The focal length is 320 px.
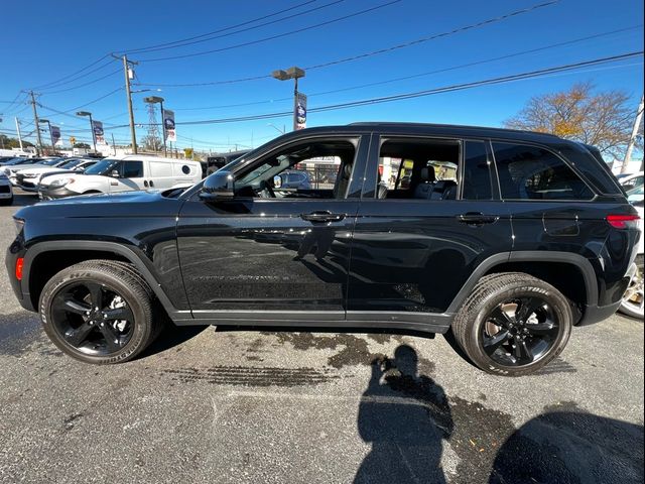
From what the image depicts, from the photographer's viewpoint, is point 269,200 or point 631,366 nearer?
point 269,200

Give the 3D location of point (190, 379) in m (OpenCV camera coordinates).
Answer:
(-1.00, 1.05, 2.44)

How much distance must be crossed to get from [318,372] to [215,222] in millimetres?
1419

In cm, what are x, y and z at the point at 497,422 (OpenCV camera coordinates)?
(116, 120, 213)

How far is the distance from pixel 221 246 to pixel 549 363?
2921mm

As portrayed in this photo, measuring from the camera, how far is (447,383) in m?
2.48

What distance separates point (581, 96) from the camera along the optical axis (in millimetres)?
27516

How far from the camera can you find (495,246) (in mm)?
2305

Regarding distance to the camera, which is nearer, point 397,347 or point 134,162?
point 397,347

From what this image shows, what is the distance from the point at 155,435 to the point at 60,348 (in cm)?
128

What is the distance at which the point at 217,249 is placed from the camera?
229 centimetres

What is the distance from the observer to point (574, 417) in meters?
2.18

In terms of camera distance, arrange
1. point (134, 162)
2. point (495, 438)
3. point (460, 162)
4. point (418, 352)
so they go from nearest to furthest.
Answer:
point (495, 438) → point (460, 162) → point (418, 352) → point (134, 162)

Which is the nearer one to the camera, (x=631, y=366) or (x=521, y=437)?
(x=521, y=437)

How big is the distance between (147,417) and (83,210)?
153 centimetres

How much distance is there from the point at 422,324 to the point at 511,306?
0.77 metres

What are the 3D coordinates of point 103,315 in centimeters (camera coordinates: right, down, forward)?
(-170, 57, 249)

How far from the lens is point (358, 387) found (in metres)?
2.40

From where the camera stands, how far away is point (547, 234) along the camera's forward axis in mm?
2305

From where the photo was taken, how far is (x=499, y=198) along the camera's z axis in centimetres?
234

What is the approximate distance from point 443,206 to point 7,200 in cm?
1420

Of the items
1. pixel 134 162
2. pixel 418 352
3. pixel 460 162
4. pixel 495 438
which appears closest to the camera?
pixel 495 438

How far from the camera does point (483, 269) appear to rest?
2.34 metres
